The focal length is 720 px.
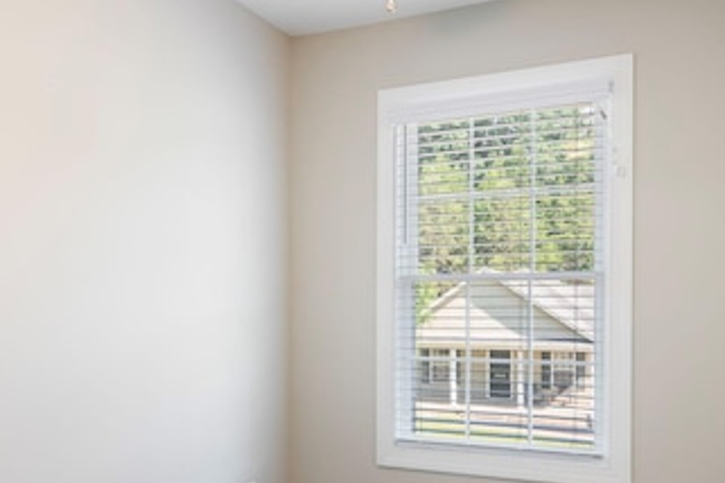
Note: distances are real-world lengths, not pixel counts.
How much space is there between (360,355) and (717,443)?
150cm

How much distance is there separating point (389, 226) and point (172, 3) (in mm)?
1296

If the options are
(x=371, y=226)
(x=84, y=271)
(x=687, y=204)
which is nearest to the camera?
(x=84, y=271)

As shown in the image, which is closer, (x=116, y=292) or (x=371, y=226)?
(x=116, y=292)

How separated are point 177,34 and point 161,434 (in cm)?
151

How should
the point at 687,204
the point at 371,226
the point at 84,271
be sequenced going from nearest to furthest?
the point at 84,271 < the point at 687,204 < the point at 371,226

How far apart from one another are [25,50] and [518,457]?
2379 millimetres

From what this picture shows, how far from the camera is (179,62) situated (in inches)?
111

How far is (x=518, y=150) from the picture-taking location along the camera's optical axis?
3.15 m

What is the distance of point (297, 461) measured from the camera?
3.42m

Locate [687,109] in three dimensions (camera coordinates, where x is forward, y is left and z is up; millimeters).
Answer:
(2845, -1238, 495)

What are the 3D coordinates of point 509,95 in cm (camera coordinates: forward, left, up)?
(318, -63, 61)

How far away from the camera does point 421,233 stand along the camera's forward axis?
333 cm

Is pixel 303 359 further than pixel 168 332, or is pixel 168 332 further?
pixel 303 359

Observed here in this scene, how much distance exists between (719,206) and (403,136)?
1353 mm

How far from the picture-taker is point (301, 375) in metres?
3.45

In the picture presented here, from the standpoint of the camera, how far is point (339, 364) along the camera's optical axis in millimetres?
3370

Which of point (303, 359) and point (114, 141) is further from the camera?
point (303, 359)

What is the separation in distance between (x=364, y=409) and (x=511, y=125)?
1.43 m

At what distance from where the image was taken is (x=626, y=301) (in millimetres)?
2874

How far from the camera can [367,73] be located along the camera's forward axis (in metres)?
3.43

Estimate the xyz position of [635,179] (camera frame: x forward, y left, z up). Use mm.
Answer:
(2901, -1071, 236)

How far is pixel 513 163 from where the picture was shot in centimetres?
316
